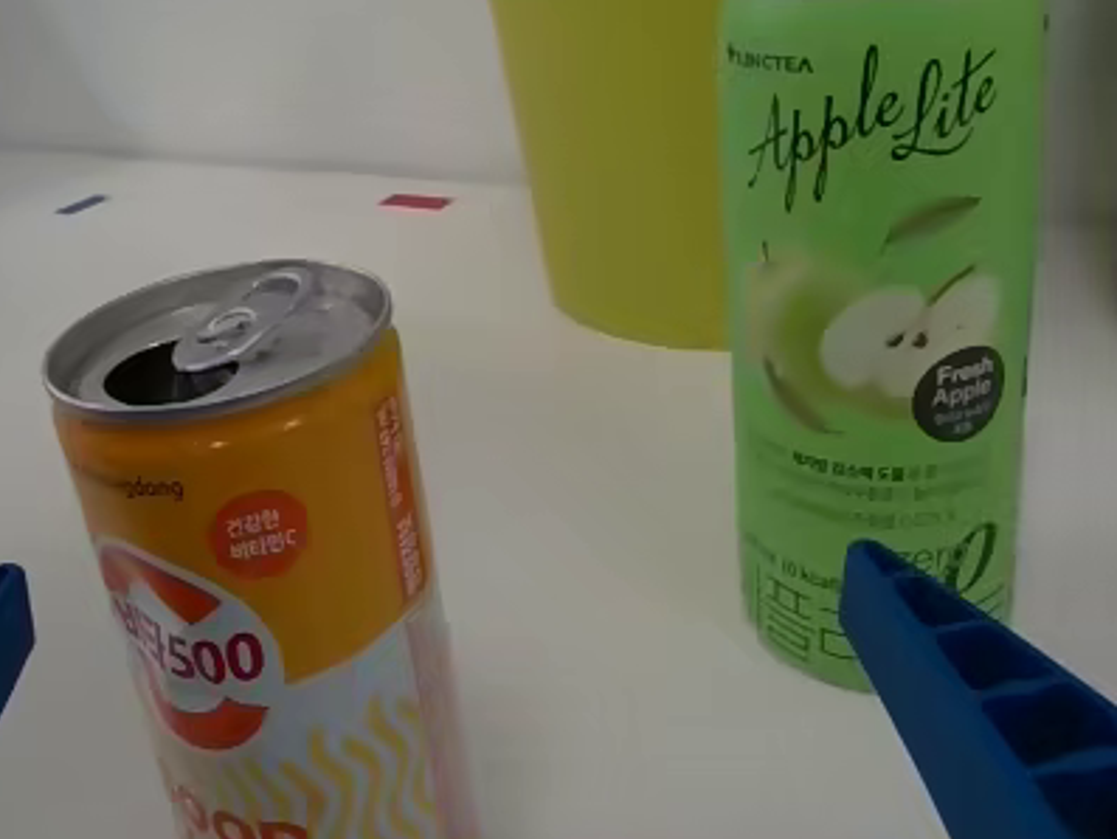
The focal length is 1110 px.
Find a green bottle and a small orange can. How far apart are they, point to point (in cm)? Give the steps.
Green bottle: pixel (879, 83), depth ~ 20.2 cm
Small orange can: pixel (251, 496), depth ~ 14.4 cm
Difference across the image ~ 12.3 cm
Depth difference = 20.2 - 14.4 = 5.8 cm
Distance = sqrt(difference across the image**2 + depth difference**2) = sqrt(12.3**2 + 5.8**2) = 13.6 cm
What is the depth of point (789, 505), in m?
0.246
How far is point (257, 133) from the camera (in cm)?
77.1
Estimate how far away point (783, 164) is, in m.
0.217
